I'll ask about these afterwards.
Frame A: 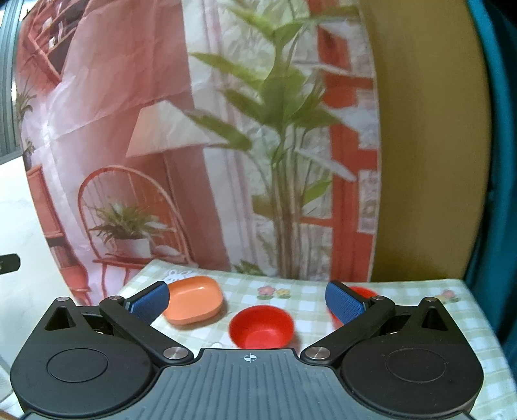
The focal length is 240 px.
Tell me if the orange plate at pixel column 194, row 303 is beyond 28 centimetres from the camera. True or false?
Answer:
True
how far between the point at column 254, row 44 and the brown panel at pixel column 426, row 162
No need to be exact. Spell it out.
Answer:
Forty-five centimetres
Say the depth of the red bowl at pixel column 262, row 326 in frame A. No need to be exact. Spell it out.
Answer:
Forty-four centimetres
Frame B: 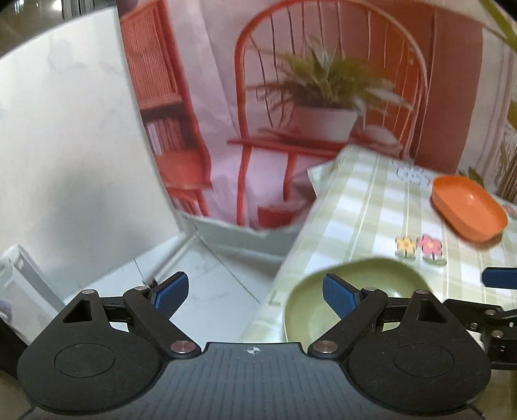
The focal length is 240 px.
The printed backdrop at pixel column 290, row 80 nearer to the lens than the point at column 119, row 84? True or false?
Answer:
True
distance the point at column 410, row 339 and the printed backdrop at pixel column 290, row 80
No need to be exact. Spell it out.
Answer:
Fifty centimetres
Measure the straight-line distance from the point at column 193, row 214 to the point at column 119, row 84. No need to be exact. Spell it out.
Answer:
Fifty-two centimetres
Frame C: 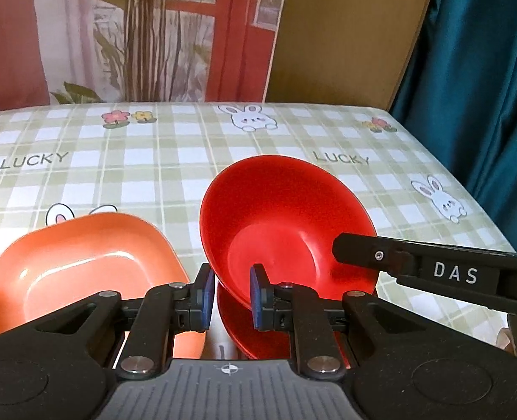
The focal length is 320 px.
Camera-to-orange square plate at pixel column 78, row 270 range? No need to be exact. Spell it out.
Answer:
Twenty-one centimetres
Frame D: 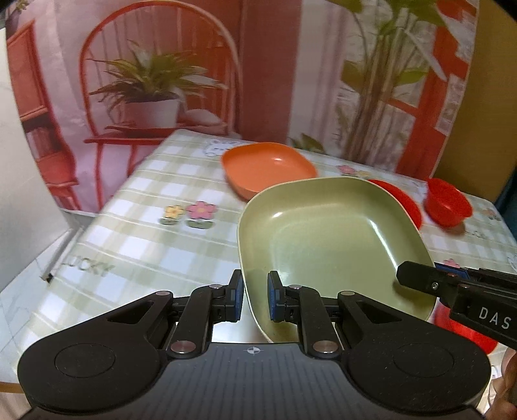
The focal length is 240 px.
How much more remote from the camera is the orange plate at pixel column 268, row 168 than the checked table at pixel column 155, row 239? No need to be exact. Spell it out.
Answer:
Twelve centimetres
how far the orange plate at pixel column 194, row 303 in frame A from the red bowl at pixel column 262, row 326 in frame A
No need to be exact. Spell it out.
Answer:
Eighteen centimetres
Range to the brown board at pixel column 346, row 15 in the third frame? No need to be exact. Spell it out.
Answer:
Forty-eight centimetres
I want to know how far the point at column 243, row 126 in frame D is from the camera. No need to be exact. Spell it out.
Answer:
Fifty-five centimetres
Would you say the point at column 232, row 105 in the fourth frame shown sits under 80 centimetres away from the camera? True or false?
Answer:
True
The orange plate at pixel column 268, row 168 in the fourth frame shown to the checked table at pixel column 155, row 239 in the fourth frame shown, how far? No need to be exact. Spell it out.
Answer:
Twenty-three centimetres
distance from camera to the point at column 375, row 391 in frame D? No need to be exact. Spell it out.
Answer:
Four centimetres
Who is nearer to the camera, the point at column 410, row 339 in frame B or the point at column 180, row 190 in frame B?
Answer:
The point at column 410, row 339 in frame B
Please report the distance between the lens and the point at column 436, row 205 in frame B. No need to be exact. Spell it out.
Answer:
Thirty-two centimetres
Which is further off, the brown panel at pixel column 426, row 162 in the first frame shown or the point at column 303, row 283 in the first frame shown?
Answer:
The point at column 303, row 283 in the first frame shown
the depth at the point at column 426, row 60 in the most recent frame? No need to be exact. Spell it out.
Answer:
Thirty-two centimetres
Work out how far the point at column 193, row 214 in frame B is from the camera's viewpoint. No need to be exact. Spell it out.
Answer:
Eighty-three centimetres
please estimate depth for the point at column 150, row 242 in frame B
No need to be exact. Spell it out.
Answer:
Ninety-eight centimetres
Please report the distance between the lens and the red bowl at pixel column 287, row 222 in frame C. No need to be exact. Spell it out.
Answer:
Twenty-three centimetres
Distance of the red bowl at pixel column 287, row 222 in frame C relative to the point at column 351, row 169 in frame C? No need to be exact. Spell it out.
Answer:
Twenty-four centimetres
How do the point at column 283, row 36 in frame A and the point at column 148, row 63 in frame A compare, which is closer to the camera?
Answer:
The point at column 283, row 36 in frame A
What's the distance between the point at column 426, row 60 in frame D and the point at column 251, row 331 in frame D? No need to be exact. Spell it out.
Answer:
Fifty-seven centimetres
